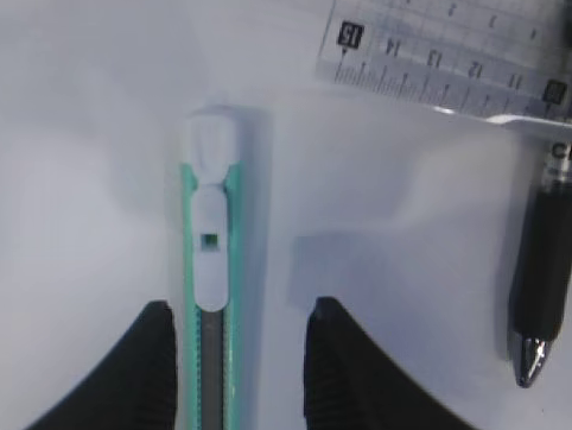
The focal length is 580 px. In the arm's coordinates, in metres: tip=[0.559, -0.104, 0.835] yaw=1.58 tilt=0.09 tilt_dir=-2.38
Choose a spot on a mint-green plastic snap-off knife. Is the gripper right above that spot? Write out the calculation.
Mint-green plastic snap-off knife: at (211, 175)
Going straight down, the gripper lands at: (241, 250)
Gap right in the picture ≈ -0.007 m
Gap up in the picture ≈ 0.020 m
Picture right, in the arm's axes = (cos(yaw), sin(yaw)) = (cos(1.58), sin(1.58)) = (-0.009, 1.000)
Picture up, in the arm's axes = (-sin(yaw), cos(yaw)) = (-1.000, -0.009)
Move = gap right × picture right + gap up × picture up = -0.007 × (-0.009, 1.000) + 0.020 × (-1.000, -0.009) = (-0.020, -0.007) m
New position = tip + move = (0.559, -0.104) + (-0.020, -0.007) = (0.539, -0.111) m
Length of the move = √((-0.020)² + (-0.007)²) = 0.021 m
Lined up (within 0.02 m)? 0.021 ≥ 0.02, so no
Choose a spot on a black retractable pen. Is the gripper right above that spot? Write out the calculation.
Black retractable pen: at (552, 232)
Going straight down, the gripper lands at: (241, 250)
Gap right in the picture ≈ 0.077 m
Gap up in the picture ≈ 0.007 m
Picture right, in the arm's axes = (cos(yaw), sin(yaw)) = (cos(1.58), sin(1.58)) = (-0.009, 1.000)
Picture up, in the arm's axes = (-sin(yaw), cos(yaw)) = (-1.000, -0.009)
Move = gap right × picture right + gap up × picture up = 0.077 × (-0.009, 1.000) + 0.007 × (-1.000, -0.009) = (-0.008, 0.077) m
New position = tip + move = (0.559, -0.104) + (-0.008, 0.077) = (0.551, -0.027) m
Length of the move = √((-0.008)² + 0.077²) = 0.077 m
Lined up (within 0.02 m)? 0.077 ≥ 0.02, so no
